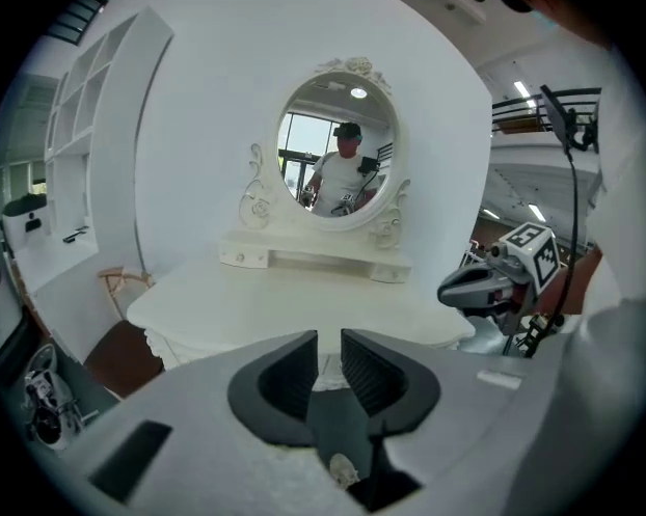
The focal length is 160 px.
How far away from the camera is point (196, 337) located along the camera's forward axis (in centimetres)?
23.6

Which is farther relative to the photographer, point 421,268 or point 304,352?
point 421,268

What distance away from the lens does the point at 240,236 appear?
1.728 ft

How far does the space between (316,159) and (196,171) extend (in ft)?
1.612

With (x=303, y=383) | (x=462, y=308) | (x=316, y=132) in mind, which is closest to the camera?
(x=303, y=383)

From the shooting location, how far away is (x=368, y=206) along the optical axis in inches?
23.92

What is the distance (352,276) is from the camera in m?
0.597

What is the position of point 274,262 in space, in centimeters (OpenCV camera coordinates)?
(-18.3, 1.6, 58.0)

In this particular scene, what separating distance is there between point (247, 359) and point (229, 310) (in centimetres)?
31.8

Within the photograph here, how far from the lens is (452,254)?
0.779 metres

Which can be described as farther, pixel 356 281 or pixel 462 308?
pixel 356 281

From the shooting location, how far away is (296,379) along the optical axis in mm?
79

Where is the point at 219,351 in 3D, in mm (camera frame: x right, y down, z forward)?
(-194, 176, 238)

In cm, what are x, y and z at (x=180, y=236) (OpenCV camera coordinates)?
(-65.5, -10.0, 57.2)

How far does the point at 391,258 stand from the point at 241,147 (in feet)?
2.344

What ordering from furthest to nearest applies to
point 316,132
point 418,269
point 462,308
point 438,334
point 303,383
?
point 418,269 > point 316,132 > point 438,334 > point 462,308 > point 303,383

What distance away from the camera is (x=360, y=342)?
0.265ft

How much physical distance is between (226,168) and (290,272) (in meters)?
0.464

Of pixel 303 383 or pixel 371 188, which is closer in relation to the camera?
pixel 303 383

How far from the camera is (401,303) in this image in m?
0.486

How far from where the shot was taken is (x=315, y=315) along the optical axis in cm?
37.6

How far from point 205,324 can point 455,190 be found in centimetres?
110.3

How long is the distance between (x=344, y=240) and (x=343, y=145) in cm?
38.7
